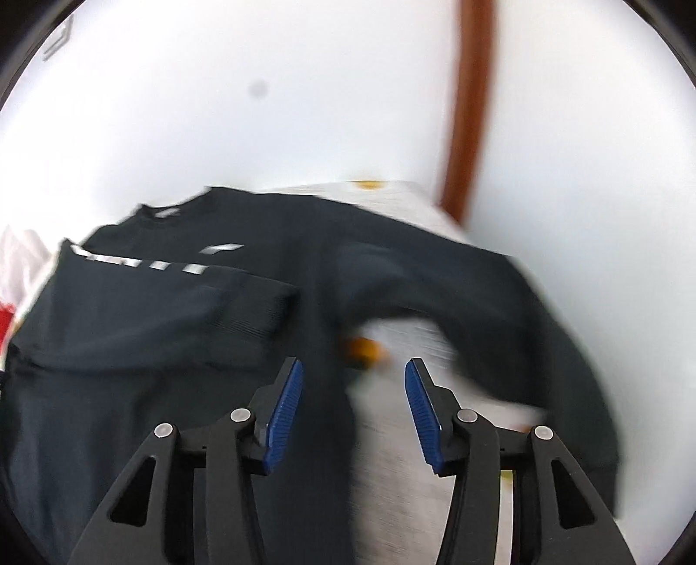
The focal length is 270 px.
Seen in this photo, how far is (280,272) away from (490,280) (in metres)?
0.23

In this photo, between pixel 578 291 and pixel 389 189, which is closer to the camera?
pixel 578 291

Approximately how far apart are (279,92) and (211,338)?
0.40 meters

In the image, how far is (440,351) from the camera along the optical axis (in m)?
0.23

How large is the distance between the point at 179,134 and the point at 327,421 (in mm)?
503

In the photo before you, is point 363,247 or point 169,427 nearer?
point 169,427

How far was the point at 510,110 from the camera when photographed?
31.0cm

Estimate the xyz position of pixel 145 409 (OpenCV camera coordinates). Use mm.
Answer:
(-163, 89, 149)

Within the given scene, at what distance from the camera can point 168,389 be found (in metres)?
0.17

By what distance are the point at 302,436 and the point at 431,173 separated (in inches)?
21.53

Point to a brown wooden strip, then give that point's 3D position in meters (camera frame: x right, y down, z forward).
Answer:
(470, 104), at (0.214, -0.351, 0.365)

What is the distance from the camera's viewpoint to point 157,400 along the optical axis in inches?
6.27

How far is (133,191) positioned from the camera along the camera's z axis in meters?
0.38

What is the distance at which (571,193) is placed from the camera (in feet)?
0.85

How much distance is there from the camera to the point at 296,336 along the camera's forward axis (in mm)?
215

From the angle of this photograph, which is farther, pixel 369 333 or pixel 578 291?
pixel 578 291

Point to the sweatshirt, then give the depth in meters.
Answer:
(152, 347), 0.207 meters

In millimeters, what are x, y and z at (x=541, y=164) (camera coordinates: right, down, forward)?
(286, -199, 297)

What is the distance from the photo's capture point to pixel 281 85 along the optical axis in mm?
333
